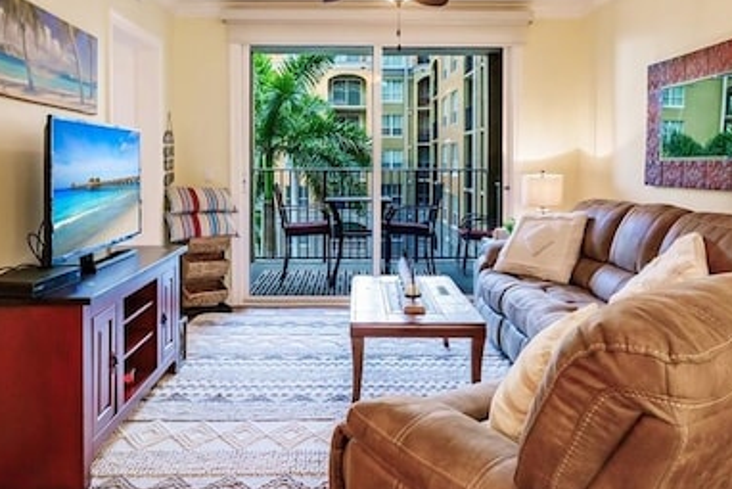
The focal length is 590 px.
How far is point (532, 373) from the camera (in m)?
1.399
